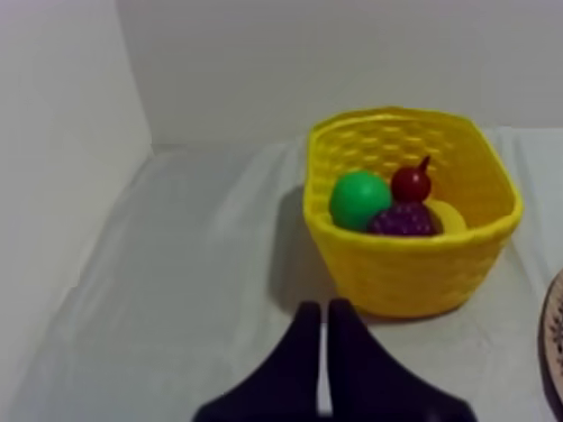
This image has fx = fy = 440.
Query: How much distance separates the camera from the spot at (553, 287)? In mm, please. Use a full sentence.
Result: The distance between the camera and the spot at (553, 287) comes out to 350 mm.
Query: Along the viewing direction, how far away is the woven yellow basket located at (408, 281)? In mm, please. Use a full sentence.
Result: The woven yellow basket located at (408, 281) is at a depth of 328 mm.
Query: Not the pixel distance, the real one: how far is the spot at (285, 278) from the woven yellow basket located at (408, 281)? In mm, please. Use a full sentence.
Result: From the spot at (285, 278) to the woven yellow basket located at (408, 281) it is 155 mm.
Query: Tell me the distance from the camera to the spot at (462, 138). In mm, please. Use a full sentence.
Result: The camera is separated from the spot at (462, 138) by 447 mm.
